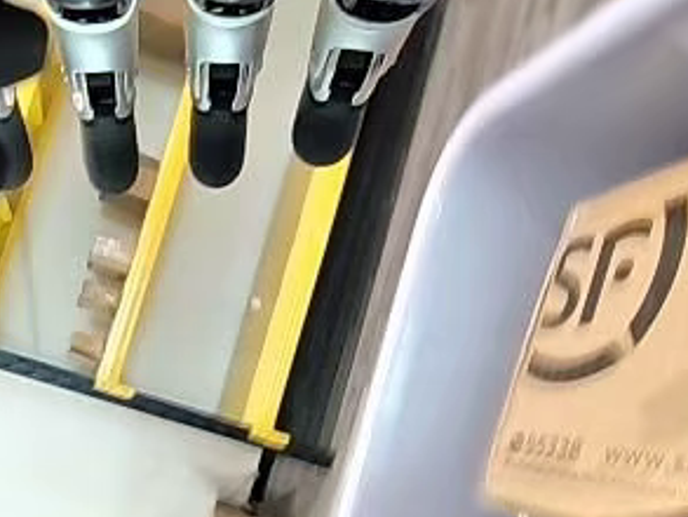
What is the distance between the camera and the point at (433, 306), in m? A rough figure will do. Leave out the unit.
0.28
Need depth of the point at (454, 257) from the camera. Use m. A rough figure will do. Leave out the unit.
0.28
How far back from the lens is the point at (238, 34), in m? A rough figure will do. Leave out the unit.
0.15
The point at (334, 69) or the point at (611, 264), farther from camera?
point at (611, 264)
